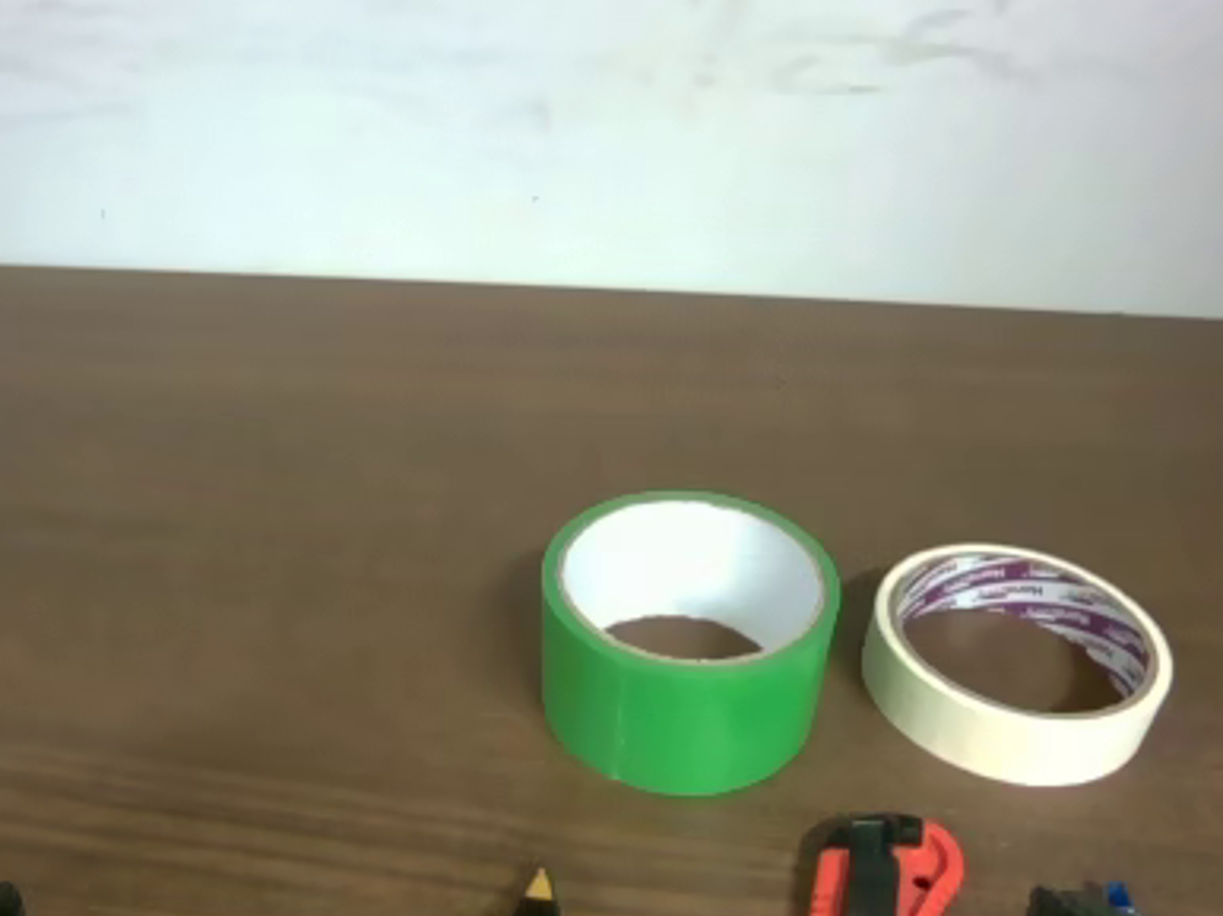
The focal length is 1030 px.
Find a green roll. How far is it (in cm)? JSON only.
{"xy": [682, 724], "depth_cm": 29.0}
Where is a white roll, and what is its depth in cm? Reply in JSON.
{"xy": [1034, 749], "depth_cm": 30.2}
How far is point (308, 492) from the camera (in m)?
0.438
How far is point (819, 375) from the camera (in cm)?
52.3
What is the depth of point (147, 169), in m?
0.599
